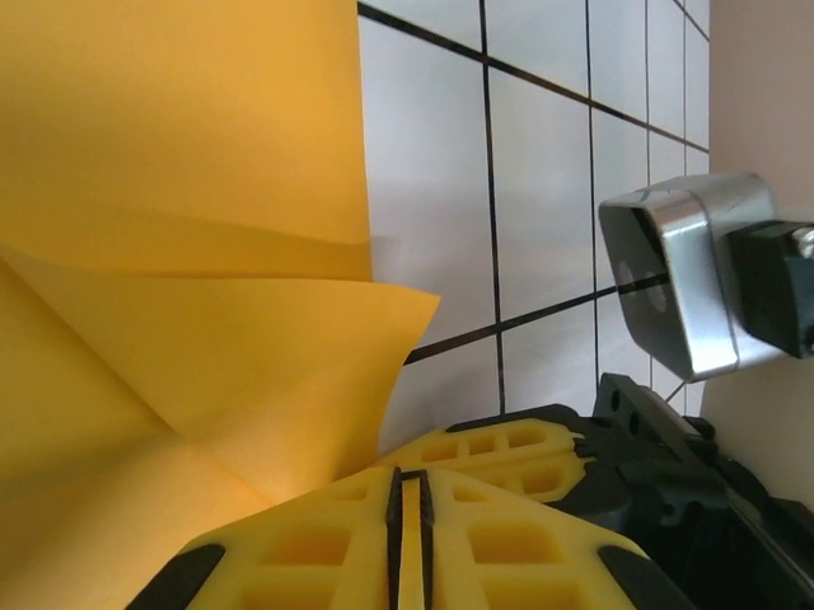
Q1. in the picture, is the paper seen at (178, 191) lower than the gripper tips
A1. no

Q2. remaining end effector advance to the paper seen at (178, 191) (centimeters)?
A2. 3.3 cm

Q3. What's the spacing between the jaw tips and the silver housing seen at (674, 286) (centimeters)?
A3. 6.9 cm

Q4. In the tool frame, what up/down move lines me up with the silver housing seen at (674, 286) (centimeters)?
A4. up by 2.9 cm

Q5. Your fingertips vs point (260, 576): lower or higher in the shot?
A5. higher

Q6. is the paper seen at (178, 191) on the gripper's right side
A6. no

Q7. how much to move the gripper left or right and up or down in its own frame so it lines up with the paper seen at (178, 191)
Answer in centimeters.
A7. left by 4.8 cm; up by 4.8 cm

